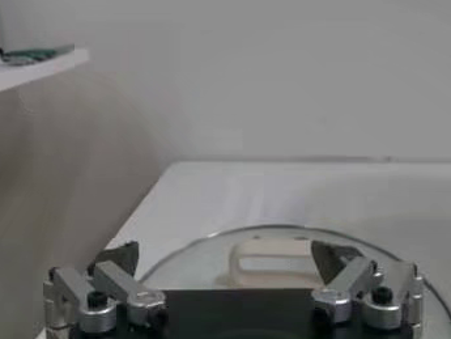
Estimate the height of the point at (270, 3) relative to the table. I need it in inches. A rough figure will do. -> It's 10 inches up.
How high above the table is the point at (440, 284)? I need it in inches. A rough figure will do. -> Its height is 0 inches.
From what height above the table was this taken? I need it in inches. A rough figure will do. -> It's 11 inches up.
